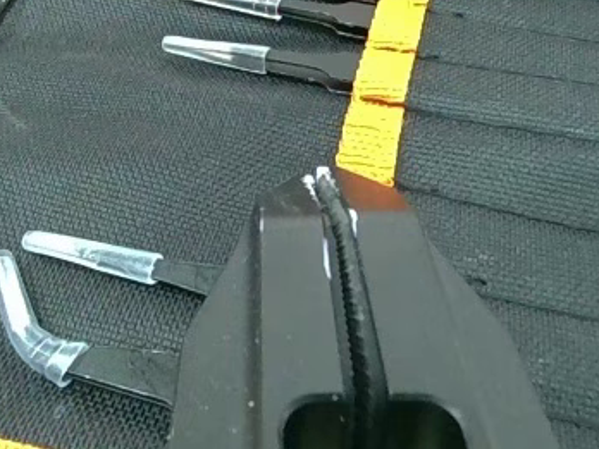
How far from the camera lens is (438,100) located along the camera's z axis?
12.4cm

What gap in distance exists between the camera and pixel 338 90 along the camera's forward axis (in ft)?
0.425

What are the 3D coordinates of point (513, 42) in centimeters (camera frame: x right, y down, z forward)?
(4.3, -3.6, 13.5)

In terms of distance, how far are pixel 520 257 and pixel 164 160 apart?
0.202ft

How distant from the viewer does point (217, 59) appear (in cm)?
13.6

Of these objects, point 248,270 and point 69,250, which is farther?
point 69,250

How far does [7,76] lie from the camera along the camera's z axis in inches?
5.33

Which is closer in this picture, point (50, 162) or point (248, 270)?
point (248, 270)

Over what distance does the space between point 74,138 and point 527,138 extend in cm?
8.1

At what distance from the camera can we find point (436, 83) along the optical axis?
126 mm

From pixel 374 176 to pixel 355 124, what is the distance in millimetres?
12

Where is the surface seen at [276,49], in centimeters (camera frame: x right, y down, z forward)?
(-0.5, -3.6, 13.5)

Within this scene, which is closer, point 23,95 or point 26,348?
point 26,348

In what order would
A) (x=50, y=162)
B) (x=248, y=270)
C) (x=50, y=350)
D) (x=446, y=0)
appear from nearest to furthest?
(x=248, y=270) < (x=50, y=350) < (x=50, y=162) < (x=446, y=0)

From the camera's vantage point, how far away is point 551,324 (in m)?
0.100

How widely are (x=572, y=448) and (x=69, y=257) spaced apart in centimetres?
7.7

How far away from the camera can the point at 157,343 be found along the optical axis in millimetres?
101

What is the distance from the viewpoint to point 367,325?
67mm

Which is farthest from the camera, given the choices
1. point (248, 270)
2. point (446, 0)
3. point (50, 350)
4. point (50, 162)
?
point (446, 0)

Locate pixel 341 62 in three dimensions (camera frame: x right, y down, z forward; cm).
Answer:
(0.8, -3.1, 13.0)

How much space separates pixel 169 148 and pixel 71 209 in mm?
20

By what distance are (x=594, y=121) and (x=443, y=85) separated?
0.087 feet

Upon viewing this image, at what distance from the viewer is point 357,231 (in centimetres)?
7.8
